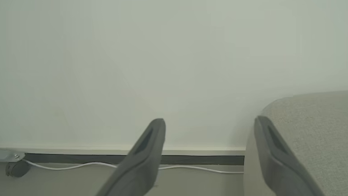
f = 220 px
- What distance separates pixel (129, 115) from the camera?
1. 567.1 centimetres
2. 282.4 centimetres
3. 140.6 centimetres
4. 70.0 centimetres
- 4
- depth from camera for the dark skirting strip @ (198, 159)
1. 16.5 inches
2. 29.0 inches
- 2
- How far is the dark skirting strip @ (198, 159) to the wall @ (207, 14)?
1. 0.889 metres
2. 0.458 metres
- 2
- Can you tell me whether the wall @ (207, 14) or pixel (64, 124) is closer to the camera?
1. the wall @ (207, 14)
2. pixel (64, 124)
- 1
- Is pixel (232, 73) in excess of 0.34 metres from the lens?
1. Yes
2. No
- 1
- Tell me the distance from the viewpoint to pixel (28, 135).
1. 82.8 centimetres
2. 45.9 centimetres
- 1
